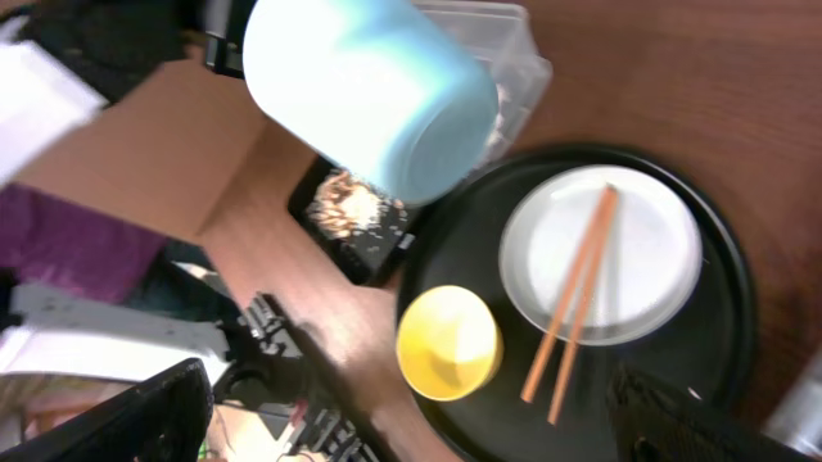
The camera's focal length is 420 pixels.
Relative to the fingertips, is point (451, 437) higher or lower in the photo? Lower.
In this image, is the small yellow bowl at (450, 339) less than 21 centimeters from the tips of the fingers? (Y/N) N.
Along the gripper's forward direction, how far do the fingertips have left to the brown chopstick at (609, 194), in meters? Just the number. 0.345
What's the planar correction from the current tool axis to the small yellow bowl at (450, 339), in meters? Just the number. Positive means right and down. [0.048, 0.252]
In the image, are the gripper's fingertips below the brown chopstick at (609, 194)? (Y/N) Y.
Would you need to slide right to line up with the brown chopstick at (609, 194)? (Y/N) Y.
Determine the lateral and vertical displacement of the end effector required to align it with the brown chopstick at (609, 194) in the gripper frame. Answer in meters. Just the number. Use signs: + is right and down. [0.211, 0.077]
